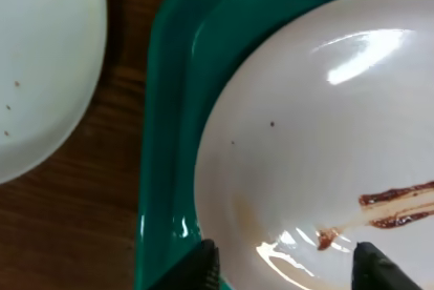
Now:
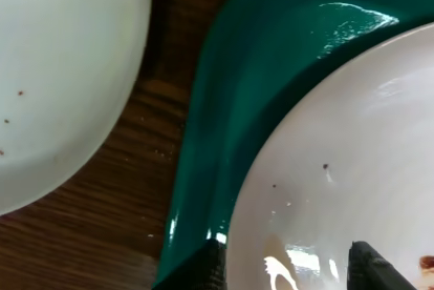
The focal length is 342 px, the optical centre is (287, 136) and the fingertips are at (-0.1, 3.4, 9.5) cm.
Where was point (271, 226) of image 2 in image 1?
[234, 181]
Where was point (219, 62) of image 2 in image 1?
[167, 46]
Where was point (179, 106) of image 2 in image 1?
[142, 85]
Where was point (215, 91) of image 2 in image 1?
[167, 70]
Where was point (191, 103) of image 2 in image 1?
[147, 81]
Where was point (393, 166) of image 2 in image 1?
[328, 120]
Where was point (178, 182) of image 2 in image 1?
[147, 145]
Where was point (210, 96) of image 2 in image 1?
[163, 74]
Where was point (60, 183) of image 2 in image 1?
[51, 155]
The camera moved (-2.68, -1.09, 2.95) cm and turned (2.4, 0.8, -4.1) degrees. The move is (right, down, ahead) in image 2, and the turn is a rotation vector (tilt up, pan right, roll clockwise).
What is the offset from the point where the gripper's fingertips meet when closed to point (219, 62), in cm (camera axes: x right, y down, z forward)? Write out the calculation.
Match in image 1: (167, 46)
Lens distortion: small
With the camera's turn undone = (167, 46) rotated by (-2.4, -0.8, 4.1) degrees = (169, 52)
Disparity in x = 169 − 219 = -50 px
Pixels from centre = 169 − 287 = -118 px
Depth = (focal length × move right − pixels from centre × move ahead) / disparity = (342 × (-2.68) − (-118) × 2.95) / (-50) = (-916.56 − (-348.1)) / (-50) = -568.46 / (-50) = 11.4 cm
Right of the camera = (x − centre x) × depth / focal length = (219 − 287) × 11.4 / 342 = -2.3 cm
Down from the camera = (y − centre y) × depth / focal length = (62 − 136) × 11.4 / 342 = -2.5 cm
From the fingertips = (right, down, depth) − fingertips = (-2.3, -2.5, 11.4) − (-0.1, 3.4, 9.5) = (-2.2, -5.9, 1.9) cm
Between the fingers? no
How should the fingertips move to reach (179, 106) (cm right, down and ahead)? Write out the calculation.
Match in image 1: (142, 85)
Lens distortion: small
With the camera's turn undone = (142, 85) rotated by (-2.4, -0.8, 4.1) degrees = (141, 89)
Disparity in x = 141 − 179 = -38 px
Pixels from centre = 141 − 287 = -146 px
Depth = (focal length × move right − pixels from centre × move ahead) / disparity = (342 × (-2.68) − (-146) × 2.95) / (-38) = (-916.56 − (-430.7)) / (-38) = -485.86 / (-38) = 12.8 cm
Right of the camera = (x − centre x) × depth / focal length = (179 − 287) × 12.8 / 342 = -4.0 cm
Down from the camera = (y − centre y) × depth / focal length = (106 − 136) × 12.8 / 342 = -1.1 cm
From the fingertips = (right, down, depth) − fingertips = (-4.0, -1.1, 12.8) − (-0.1, 3.4, 9.5) = (-3.9, -4.5, 3.3) cm
Between the fingers? no
